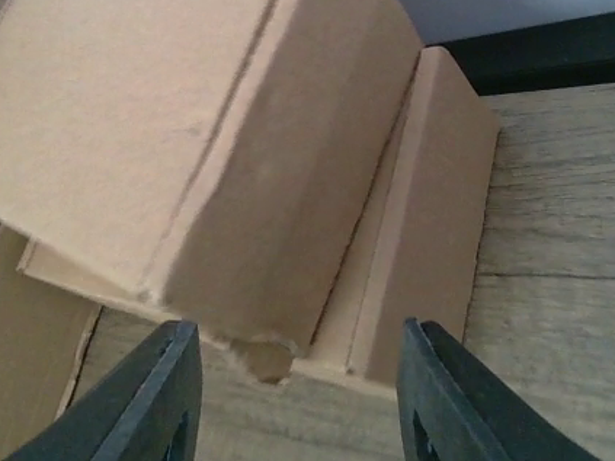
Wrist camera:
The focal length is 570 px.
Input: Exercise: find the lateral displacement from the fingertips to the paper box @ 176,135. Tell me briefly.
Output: It comes to 0.027m to the left.
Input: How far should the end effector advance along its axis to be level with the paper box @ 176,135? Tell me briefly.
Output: Approx. 0.043m.
